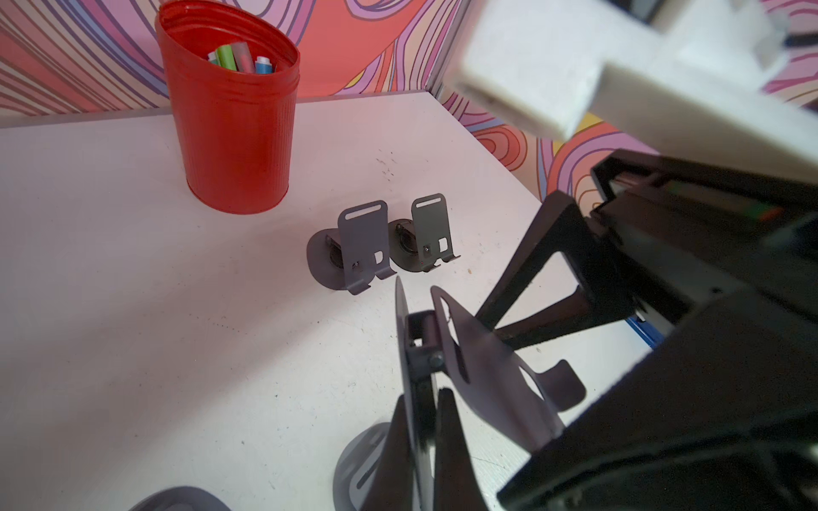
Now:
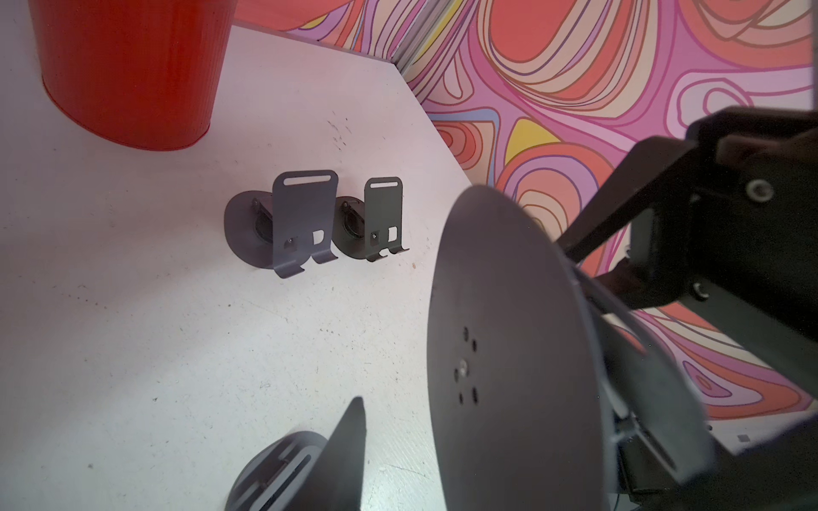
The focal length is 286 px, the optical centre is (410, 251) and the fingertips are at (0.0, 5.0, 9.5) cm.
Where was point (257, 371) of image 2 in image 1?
[344, 373]
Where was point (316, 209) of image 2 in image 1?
[373, 235]
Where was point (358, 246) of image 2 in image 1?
[414, 260]
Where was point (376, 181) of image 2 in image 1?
[420, 200]
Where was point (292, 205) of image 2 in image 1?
[354, 235]
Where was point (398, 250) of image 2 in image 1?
[450, 258]
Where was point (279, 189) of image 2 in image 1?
[342, 223]
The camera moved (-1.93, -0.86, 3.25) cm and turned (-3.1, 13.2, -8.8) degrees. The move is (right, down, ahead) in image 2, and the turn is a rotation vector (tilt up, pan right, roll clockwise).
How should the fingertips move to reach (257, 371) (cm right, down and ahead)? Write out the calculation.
In image 1: (344, 373)
Lens distortion: small, but non-square pixels can throw off triangulation
Estimated depth: about 22.5 cm
Right of the camera: about -12.0 cm
Down from the camera: about 8.9 cm
Offset = (right, down, depth) - fingertips = (-12.0, 8.9, 22.5) - (0.0, 5.0, 9.5) = (-12.0, 3.9, 13.0) cm
Between the fingers? no
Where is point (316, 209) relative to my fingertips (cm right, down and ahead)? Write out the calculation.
In image 1: (373, 235)
Lens distortion: small
Corrected for the turn = (373, 235) rotated by (3.1, -13.2, 8.8) degrees = (307, 207)
Parallax in x = 307 - 316 = -9 px, too small to triangulate
Estimated depth: about 25.1 cm
Right of the camera: about -8.3 cm
Down from the camera: about -3.4 cm
Offset = (right, down, depth) - fingertips = (-8.3, -3.4, 25.1) - (0.0, 5.0, 9.5) = (-8.3, -8.4, 15.6) cm
Between the fingers? no
